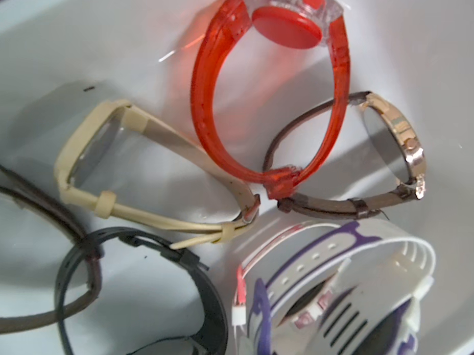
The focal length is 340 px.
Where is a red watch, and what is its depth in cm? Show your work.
Position in the image: (290, 8)
Edges: (197, 53), (346, 109)
Size in pixels = sqrt((346 - 197)^2 + (109 - 53)^2) = 159 px
Actual size: about 6.3 cm
Distance = focal length * actual size / size in pixels = 340 * 6.3 / 159 = 13.5 cm
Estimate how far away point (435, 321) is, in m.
0.140
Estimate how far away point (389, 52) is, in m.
0.161
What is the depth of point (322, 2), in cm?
12.5
